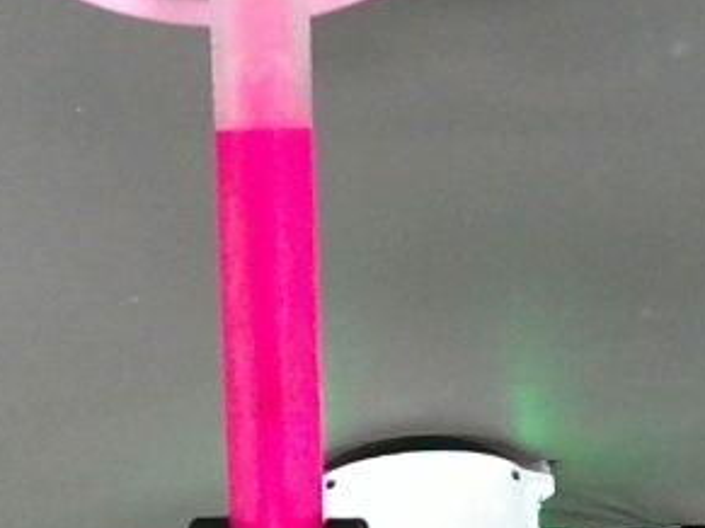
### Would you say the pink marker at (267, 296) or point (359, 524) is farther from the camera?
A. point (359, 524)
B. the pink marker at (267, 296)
A

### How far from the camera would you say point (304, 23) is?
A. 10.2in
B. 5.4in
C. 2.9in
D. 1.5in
B

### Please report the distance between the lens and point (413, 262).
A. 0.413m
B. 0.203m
A

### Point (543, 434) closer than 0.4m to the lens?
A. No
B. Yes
A

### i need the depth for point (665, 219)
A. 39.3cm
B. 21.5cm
A

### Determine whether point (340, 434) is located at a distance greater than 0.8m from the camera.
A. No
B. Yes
A

